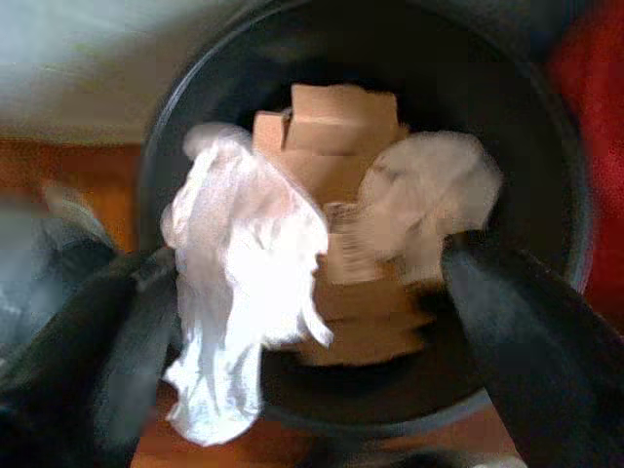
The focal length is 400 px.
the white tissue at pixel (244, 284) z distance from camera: 9.3 centimeters
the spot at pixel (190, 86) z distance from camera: 26.3 centimeters
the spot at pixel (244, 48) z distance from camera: 27.2 centimeters
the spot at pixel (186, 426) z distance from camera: 9.6 centimeters
